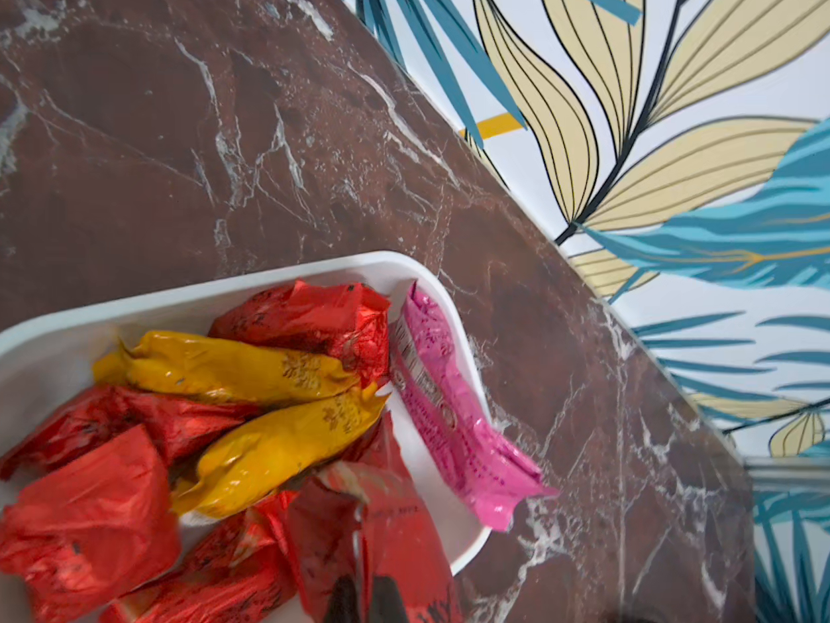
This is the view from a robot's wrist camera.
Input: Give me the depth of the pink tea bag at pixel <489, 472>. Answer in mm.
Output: Roughly 221 millimetres.
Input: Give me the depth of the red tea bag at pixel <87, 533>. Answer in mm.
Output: Roughly 152 millimetres.
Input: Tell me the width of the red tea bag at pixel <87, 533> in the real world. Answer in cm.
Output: Just about 5.7 centimetres.
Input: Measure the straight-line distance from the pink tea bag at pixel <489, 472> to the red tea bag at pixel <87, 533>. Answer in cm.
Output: Roughly 17.2 centimetres.
